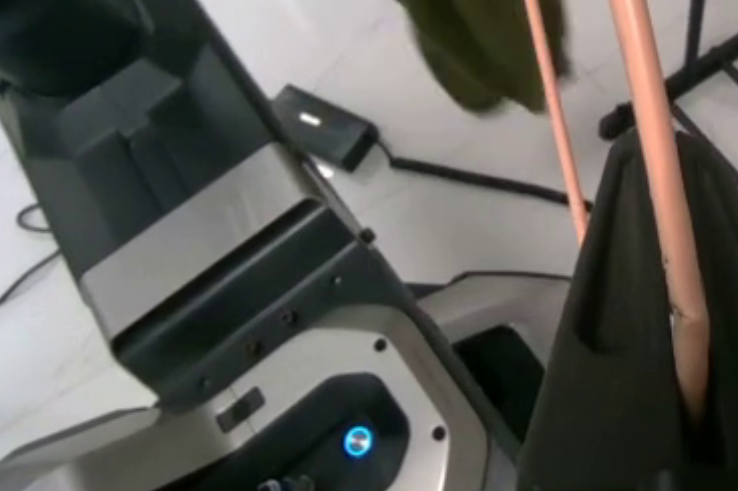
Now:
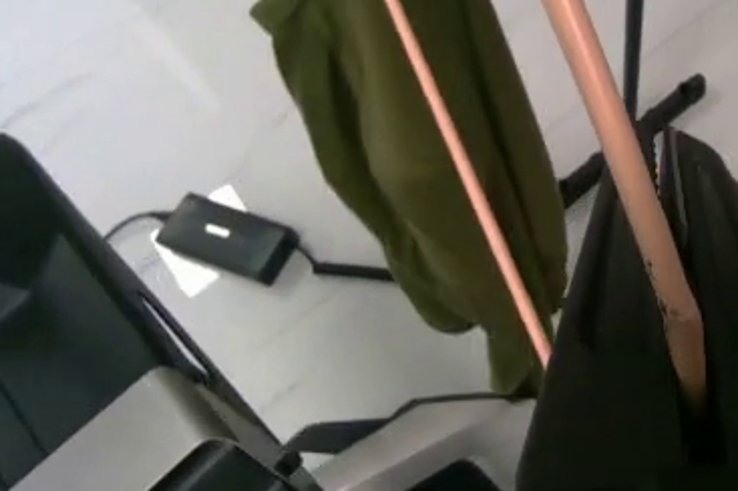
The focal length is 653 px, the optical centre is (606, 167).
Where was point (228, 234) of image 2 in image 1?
[318, 123]
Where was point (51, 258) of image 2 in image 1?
[199, 59]
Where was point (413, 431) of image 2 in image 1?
[463, 297]
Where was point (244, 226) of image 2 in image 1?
[332, 117]
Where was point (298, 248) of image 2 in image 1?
[378, 142]
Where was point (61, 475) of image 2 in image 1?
[202, 211]
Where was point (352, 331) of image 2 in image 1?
[420, 219]
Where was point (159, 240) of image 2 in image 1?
hidden
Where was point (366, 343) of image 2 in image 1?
[431, 231]
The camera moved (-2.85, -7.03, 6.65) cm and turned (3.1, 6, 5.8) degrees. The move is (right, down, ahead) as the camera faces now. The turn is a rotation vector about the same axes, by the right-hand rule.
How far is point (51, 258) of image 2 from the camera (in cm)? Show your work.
Same point in image 1: (199, 59)
Lens distortion: too large to triangulate
Depth by eye ≈ 35.4 cm
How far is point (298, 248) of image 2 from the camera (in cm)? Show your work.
Same point in image 1: (378, 142)
Lens distortion: small
Corrected for the turn = (378, 142) rotated by (-3.1, -6, -5.8) degrees = (298, 205)
Disparity in y = 205 - 248 = -43 px
Pixels from centre = 205 - 167 = 38 px
Depth = (focal length * move down - pixels from centre * move ahead) / disparity = (653 * (-7.03) - 38 * 6.65) / (-43) = (-4590.59 - 252.7) / (-43) = -4843.29 / (-43) = 112.6 cm
